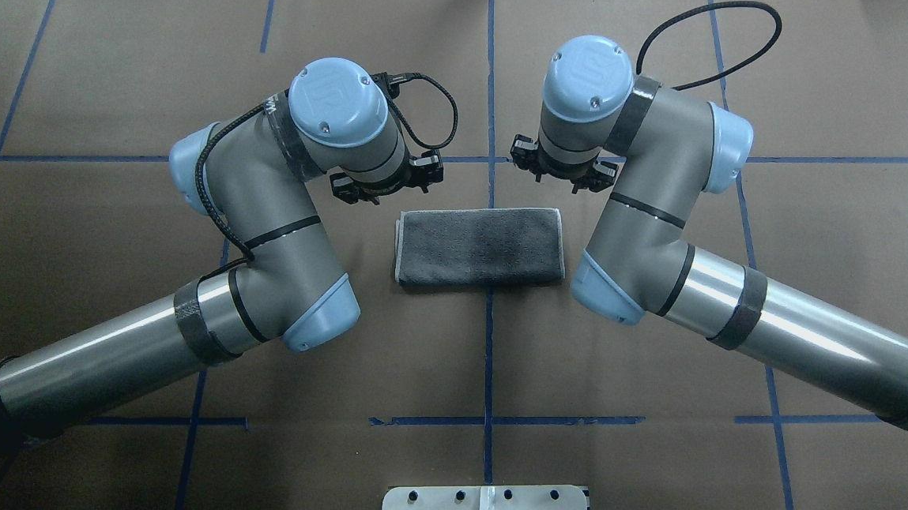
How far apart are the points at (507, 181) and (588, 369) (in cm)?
31.5
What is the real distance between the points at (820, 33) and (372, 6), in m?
0.807
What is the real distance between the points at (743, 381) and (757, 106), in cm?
46.0
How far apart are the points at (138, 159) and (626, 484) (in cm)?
89.0
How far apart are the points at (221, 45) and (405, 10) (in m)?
0.327
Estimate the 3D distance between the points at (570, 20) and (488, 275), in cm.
50.1
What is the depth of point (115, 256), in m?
0.829
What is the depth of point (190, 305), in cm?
47.7
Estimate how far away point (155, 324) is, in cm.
47.2
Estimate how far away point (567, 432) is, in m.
0.753
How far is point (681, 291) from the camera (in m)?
0.491
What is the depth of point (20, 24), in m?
0.980
